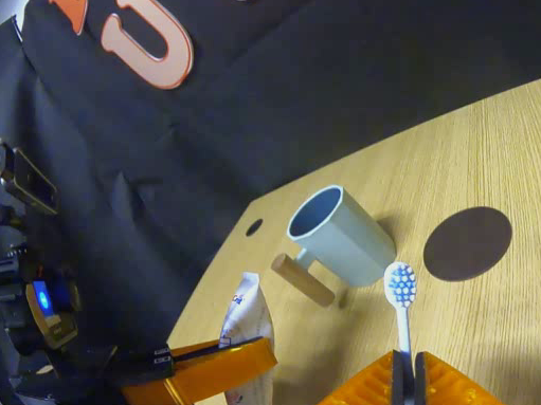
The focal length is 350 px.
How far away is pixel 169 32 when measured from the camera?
21.36 inches

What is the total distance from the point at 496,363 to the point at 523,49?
0.43 m

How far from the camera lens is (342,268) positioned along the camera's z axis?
0.30 metres

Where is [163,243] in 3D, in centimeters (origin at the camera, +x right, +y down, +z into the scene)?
(-34.7, 13.8, 102.8)

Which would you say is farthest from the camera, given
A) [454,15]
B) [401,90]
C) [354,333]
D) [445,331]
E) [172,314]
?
[172,314]

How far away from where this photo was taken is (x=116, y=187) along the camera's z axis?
91.8 cm

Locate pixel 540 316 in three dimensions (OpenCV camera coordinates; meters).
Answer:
(0.163, 0.086, 0.151)

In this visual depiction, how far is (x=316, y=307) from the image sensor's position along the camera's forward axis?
345 millimetres

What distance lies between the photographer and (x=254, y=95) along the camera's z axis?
595 millimetres

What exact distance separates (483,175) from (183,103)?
0.62 m

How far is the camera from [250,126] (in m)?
0.67

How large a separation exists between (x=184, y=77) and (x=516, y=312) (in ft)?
2.24

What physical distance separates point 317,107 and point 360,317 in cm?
40.8

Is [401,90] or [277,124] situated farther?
[277,124]

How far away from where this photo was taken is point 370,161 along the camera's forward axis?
52.3 cm

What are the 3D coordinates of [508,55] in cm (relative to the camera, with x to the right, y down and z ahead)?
(29.4, -23.5, 32.8)

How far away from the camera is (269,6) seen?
1.400 ft

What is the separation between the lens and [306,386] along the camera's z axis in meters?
0.27

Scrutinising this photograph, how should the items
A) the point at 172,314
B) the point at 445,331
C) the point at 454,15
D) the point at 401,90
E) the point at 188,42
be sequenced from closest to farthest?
the point at 445,331, the point at 454,15, the point at 401,90, the point at 188,42, the point at 172,314

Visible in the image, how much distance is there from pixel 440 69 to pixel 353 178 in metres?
0.23

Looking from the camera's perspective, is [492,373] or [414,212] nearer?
[492,373]

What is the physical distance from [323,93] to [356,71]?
7.6 centimetres

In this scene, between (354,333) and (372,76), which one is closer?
(354,333)
